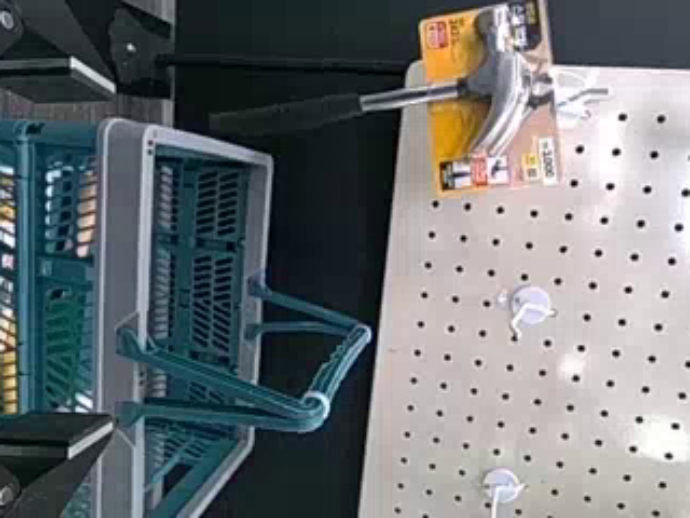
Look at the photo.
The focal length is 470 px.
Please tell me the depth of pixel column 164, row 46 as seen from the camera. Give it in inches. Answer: Pixel column 164, row 46 sits about 19.6 inches away.
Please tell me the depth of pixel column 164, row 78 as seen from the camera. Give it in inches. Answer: Pixel column 164, row 78 sits about 19.8 inches away.
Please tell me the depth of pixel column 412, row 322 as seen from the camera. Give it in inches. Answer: Pixel column 412, row 322 sits about 17.9 inches away.
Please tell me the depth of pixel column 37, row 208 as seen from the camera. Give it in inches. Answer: Pixel column 37, row 208 sits about 11.2 inches away.
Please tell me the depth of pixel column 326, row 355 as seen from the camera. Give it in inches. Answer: Pixel column 326, row 355 sits about 20.2 inches away.
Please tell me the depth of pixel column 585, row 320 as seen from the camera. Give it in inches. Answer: Pixel column 585, row 320 sits about 16.7 inches away.
